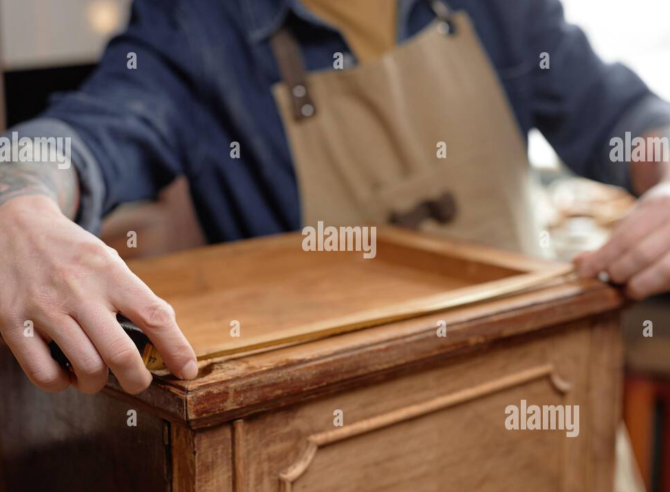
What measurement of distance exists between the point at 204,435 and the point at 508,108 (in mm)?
938

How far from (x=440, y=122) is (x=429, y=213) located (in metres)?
0.15

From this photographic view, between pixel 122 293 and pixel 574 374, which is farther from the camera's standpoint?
pixel 574 374

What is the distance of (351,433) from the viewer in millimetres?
776

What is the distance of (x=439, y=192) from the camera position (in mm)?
1394

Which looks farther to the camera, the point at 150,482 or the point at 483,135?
the point at 483,135

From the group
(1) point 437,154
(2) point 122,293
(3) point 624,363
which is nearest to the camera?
(2) point 122,293

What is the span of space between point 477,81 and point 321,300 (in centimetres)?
63

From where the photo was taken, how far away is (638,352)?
2225 millimetres

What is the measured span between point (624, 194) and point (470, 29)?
112 centimetres

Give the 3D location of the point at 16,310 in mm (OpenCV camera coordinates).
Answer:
(-231, 47, 667)

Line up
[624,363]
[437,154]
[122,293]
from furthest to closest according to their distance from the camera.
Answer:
[624,363] > [437,154] > [122,293]

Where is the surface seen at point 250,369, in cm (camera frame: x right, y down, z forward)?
(-6, 9, 69)

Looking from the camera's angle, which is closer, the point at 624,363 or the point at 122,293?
the point at 122,293

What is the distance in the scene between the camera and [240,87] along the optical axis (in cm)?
134

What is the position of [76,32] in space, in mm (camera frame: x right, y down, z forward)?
(-563, -464, 2016)

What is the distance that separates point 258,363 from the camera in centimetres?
71

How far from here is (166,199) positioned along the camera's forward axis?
178 centimetres

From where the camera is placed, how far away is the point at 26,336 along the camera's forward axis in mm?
666

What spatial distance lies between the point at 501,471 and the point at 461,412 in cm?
9

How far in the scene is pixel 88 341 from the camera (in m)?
0.65

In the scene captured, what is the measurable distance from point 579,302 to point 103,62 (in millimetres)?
715

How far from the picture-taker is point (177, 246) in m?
1.73
